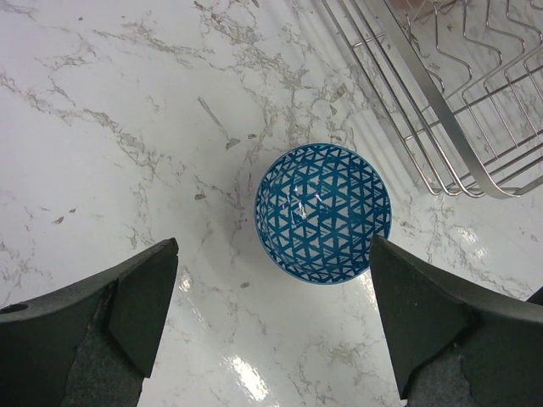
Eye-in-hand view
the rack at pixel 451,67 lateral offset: Right 20.5 cm
